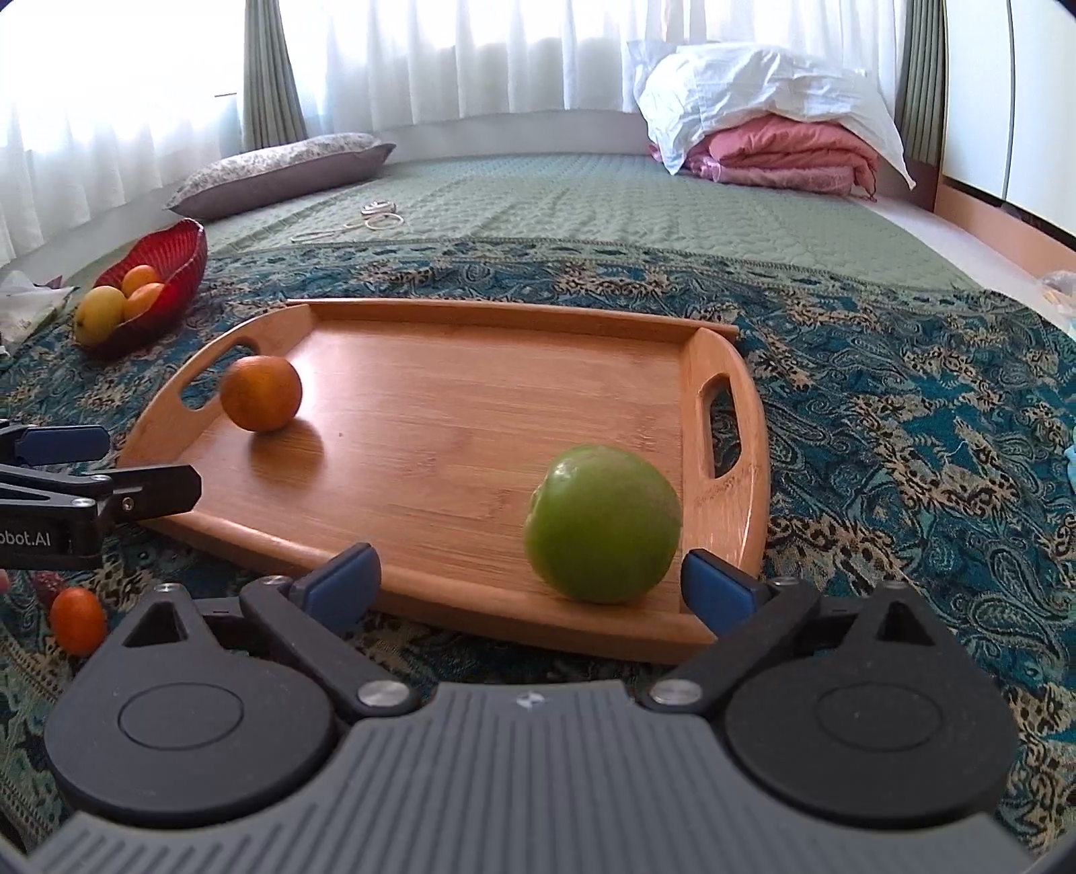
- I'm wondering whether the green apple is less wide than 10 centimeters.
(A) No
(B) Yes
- B
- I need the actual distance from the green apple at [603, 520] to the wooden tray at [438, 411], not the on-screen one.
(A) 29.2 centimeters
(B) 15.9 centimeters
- B
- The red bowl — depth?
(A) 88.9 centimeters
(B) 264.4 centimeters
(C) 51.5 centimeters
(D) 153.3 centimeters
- C
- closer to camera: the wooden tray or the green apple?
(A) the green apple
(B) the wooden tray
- A
